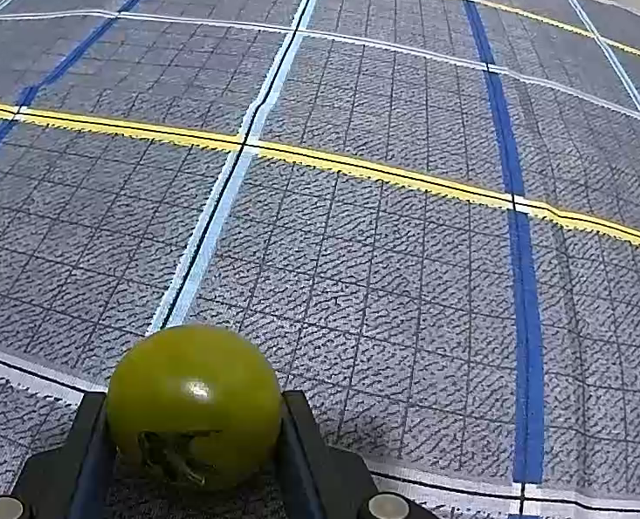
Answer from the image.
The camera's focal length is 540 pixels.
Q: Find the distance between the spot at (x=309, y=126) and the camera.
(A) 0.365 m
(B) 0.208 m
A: (B) 0.208 m
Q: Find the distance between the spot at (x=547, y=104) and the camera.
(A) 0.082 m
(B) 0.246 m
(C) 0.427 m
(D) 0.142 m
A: (B) 0.246 m
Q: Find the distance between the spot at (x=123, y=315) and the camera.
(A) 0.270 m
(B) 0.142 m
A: (B) 0.142 m
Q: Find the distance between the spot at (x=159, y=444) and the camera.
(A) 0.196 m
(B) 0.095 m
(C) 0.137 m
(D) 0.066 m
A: (B) 0.095 m
